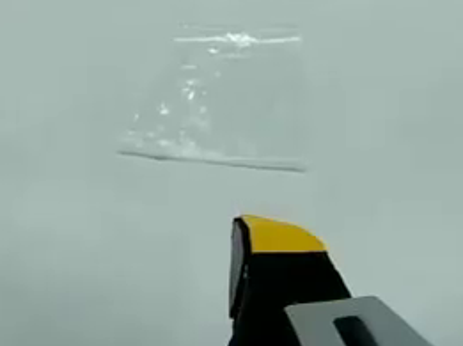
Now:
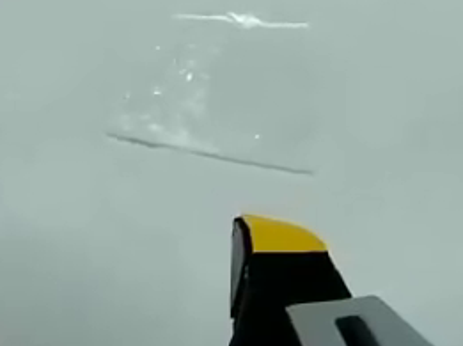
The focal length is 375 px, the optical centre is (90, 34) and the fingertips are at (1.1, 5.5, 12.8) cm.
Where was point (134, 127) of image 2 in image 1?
[142, 143]
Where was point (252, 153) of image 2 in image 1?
[253, 158]
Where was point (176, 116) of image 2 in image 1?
[181, 131]
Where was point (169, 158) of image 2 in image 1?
[174, 169]
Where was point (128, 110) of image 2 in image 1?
[134, 128]
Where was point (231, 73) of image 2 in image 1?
[230, 88]
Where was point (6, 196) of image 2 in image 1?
[18, 209]
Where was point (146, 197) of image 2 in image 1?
[157, 205]
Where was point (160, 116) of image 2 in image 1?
[166, 132]
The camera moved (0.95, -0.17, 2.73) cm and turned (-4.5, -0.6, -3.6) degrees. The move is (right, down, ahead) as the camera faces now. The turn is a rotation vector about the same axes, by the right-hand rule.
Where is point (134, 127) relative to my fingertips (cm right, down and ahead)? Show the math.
In image 1: (142, 143)
Lens distortion: too large to triangulate
Depth by eye ≈ 31.9 cm
Right of the camera ≈ 3.8 cm
Down from the camera ≈ 8.1 cm
Offset = (right, down, depth) - fingertips = (3.8, 8.1, 31.9) - (1.1, 5.5, 12.8) = (2.7, 2.6, 19.1) cm
Between the fingers? no
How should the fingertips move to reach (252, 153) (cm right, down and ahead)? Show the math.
In image 1: (253, 158)
Lens distortion: too large to triangulate
Depth by eye ≈ 26.5 cm
Right of the camera ≈ 12.8 cm
Down from the camera ≈ 9.4 cm
Offset = (right, down, depth) - fingertips = (12.8, 9.4, 26.5) - (1.1, 5.5, 12.8) = (11.7, 3.9, 13.7) cm
Between the fingers? no
